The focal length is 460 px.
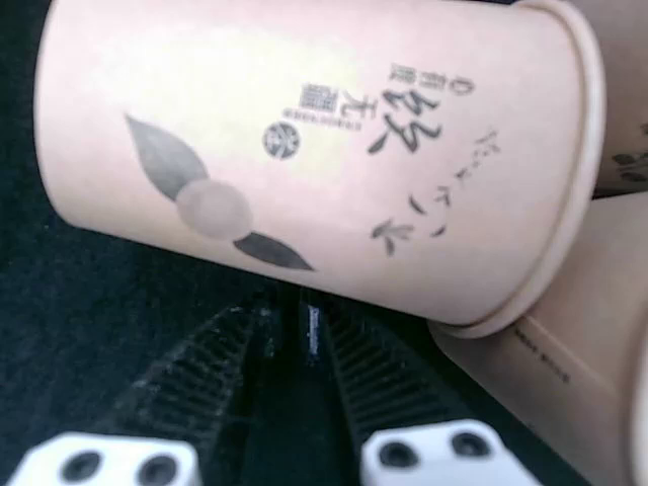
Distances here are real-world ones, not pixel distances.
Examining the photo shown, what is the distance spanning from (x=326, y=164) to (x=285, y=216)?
13 millimetres

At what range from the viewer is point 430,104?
8.3 centimetres

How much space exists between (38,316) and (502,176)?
0.123 meters

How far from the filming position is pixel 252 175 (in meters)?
0.086

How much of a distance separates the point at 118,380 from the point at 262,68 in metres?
0.098

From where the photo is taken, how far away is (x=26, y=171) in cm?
12.7

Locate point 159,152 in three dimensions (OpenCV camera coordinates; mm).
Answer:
(-30, -16, 86)

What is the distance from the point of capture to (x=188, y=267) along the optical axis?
136mm

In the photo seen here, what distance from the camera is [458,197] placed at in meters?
0.085

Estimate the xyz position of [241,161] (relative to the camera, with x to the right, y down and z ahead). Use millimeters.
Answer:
(-14, -14, 85)

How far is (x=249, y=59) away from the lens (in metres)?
0.084

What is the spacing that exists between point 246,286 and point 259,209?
0.186 ft

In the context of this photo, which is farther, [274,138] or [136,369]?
[136,369]

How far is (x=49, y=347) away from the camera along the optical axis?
0.418 feet

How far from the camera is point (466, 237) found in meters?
0.087

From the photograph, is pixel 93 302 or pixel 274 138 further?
pixel 93 302

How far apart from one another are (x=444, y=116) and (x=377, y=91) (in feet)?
0.043

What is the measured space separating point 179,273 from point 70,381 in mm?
41

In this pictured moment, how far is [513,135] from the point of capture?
3.32 inches

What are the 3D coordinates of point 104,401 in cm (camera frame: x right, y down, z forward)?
(-6.0, 4.7, 13.0)

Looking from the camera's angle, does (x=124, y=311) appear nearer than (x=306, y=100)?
No
